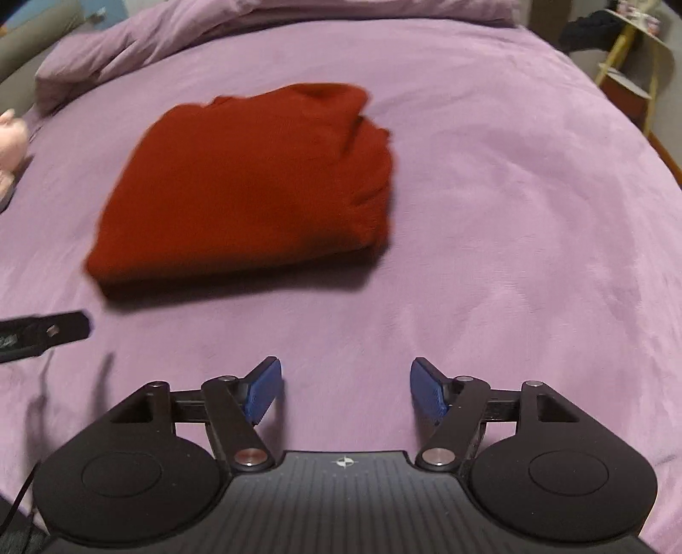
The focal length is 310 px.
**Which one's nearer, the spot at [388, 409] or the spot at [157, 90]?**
The closer one is the spot at [388, 409].

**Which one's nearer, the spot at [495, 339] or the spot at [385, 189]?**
The closer one is the spot at [495, 339].

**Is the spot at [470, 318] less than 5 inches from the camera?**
no

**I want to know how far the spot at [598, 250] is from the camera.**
Estimated at 7.4 inches.

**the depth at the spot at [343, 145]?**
Looks like 8.0 inches.

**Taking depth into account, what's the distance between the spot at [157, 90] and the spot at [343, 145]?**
My estimate is 20.9 inches.

